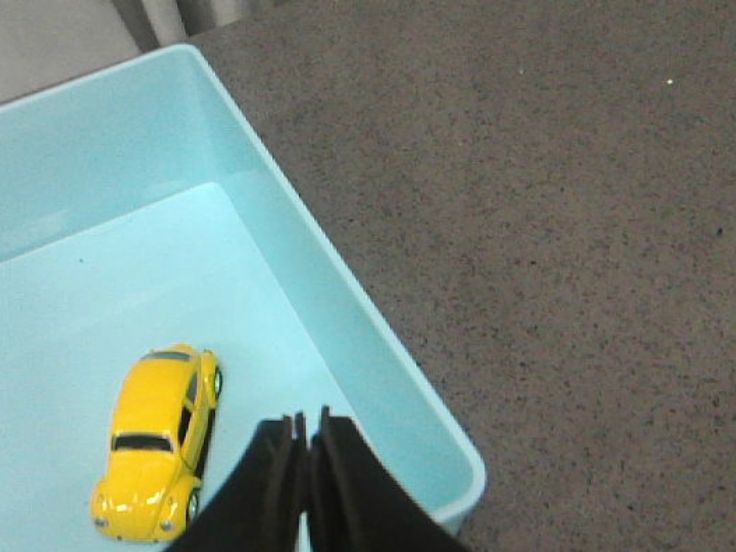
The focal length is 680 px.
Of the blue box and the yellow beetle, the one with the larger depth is the blue box.
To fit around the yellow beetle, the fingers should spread 46 millimeters.
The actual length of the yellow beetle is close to 97 millimeters.
